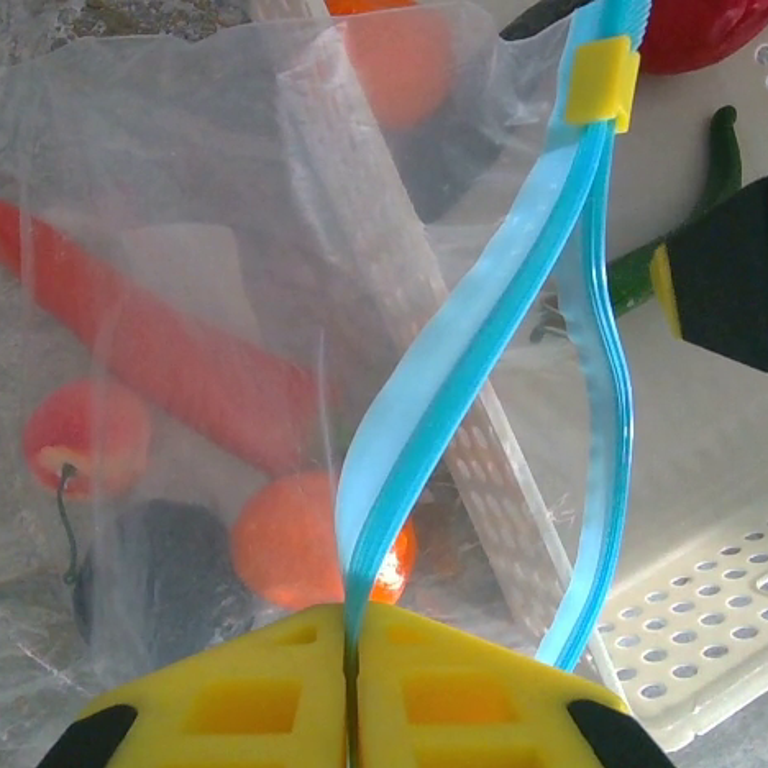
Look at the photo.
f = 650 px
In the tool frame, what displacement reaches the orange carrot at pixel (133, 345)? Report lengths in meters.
0.087 m left; 0.023 m down; 0.175 m forward
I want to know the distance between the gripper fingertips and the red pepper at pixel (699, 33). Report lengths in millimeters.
308 mm
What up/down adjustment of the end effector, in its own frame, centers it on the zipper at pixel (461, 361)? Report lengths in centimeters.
3.8 cm up
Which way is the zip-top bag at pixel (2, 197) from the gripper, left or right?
Left
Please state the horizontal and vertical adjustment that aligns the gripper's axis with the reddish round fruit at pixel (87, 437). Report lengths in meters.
0.102 m left; 0.054 m down
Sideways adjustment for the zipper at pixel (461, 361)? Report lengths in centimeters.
1.5 cm right
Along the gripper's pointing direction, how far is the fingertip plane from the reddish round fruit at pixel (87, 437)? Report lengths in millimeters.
153 mm
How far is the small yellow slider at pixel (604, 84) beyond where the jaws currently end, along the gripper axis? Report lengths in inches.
1.7 in
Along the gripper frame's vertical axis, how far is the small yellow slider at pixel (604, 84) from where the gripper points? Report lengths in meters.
0.072 m up
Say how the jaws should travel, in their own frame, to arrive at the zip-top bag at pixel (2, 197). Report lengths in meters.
0.137 m left; 0.033 m up; 0.193 m forward
